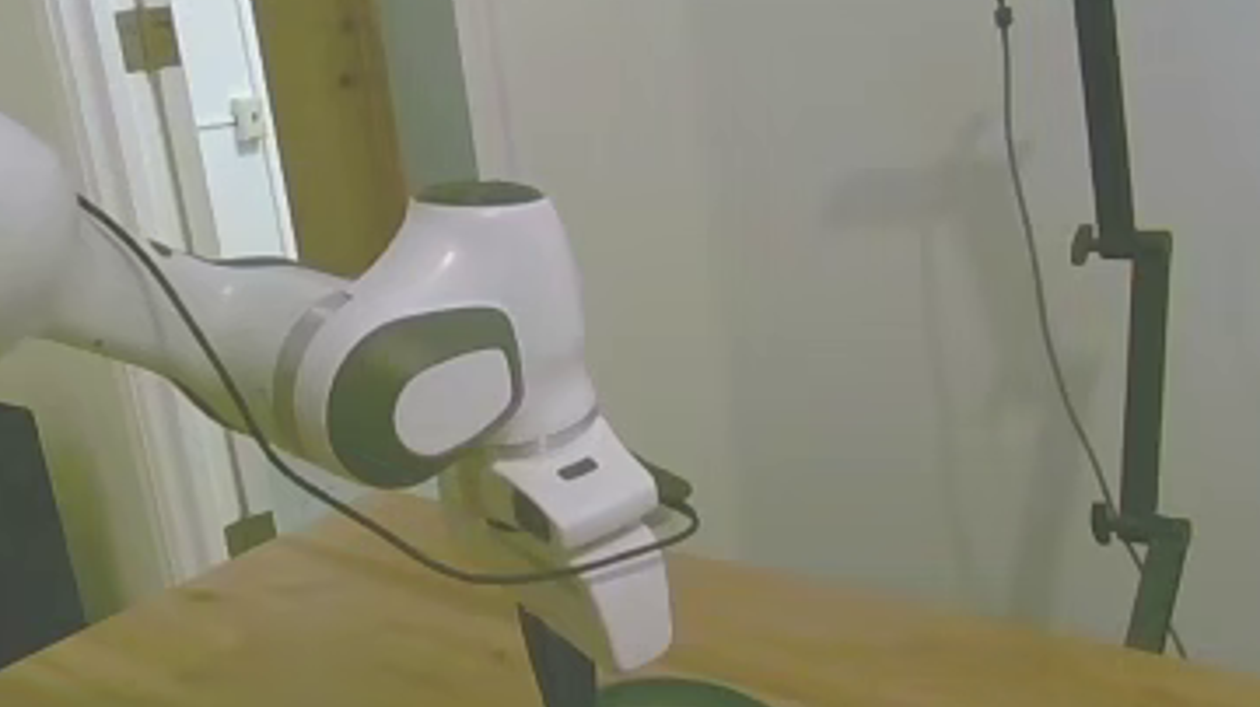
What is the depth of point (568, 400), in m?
0.73
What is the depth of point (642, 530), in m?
0.73
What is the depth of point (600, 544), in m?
0.72
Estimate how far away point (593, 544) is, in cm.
71.5
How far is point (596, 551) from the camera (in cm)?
71.2
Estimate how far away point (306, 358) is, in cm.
65.6
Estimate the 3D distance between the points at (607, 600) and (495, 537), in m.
0.12
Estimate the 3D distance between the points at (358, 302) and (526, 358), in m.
0.09
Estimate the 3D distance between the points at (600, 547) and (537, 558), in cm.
7.1
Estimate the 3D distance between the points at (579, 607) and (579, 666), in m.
0.09
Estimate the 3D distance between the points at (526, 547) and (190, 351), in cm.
21.7
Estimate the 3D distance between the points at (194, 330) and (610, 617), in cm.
25.9
